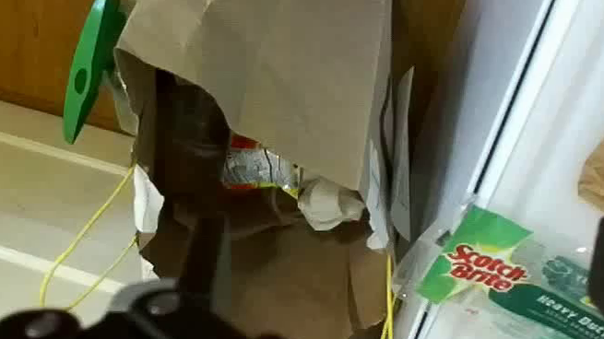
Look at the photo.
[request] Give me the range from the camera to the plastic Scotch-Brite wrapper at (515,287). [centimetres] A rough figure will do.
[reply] That's 40 centimetres.
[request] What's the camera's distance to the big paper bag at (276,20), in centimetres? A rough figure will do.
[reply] Approximately 56 centimetres.
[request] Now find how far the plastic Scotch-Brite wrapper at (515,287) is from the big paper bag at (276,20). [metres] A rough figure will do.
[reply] Around 0.29 metres.
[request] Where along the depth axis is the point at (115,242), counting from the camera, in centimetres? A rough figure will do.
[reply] It's about 115 centimetres away.
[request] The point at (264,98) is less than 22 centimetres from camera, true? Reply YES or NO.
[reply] NO.
